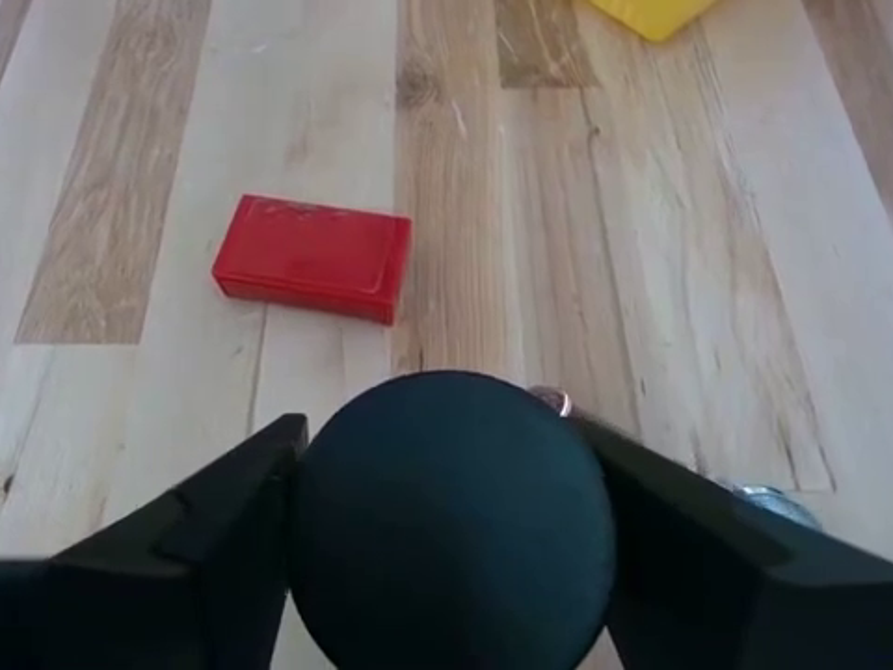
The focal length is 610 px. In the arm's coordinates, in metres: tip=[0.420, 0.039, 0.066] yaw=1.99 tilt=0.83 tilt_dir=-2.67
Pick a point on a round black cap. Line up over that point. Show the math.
Round black cap: pixel (453, 533)
Spot straight below the gripper: (435, 439)
Gap right in the image ≈ 0.001 m
Gap up in the image ≈ -0.019 m
Image right, in the arm's axes = (cos(yaw), sin(yaw)) = (cos(1.99), sin(1.99)) = (-0.407, 0.913)
Image up, in the arm's axes = (-sin(yaw), cos(yaw)) = (-0.913, -0.407)
Move = gap right × image right + gap up × image up = 0.001 × (-0.407, 0.913) + (-0.019) × (-0.913, -0.407) = (0.017, 0.009) m
Goal = tip + move = (0.420, 0.039) + (0.017, 0.009) = (0.437, 0.048) m
Length of the move = √(0.017² + 0.009²) = 0.019 m
Lined up to begin with (within 0.02 m)? 0.019 < 0.02, so yes
